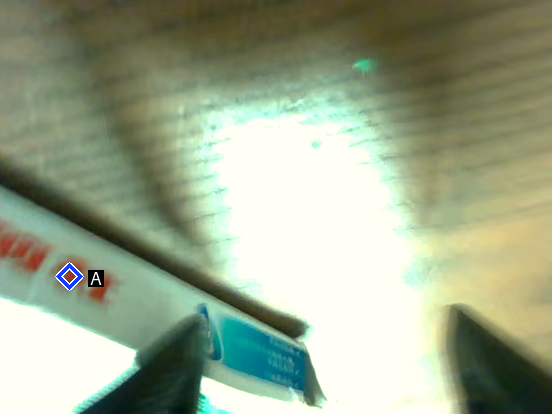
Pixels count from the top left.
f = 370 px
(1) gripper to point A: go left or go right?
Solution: left
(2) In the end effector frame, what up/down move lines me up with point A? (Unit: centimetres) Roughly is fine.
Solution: 2 up
